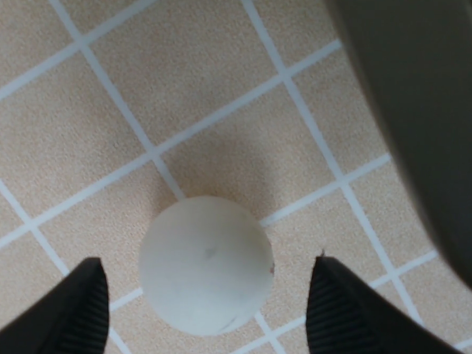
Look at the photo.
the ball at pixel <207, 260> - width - 3.6 centimeters.
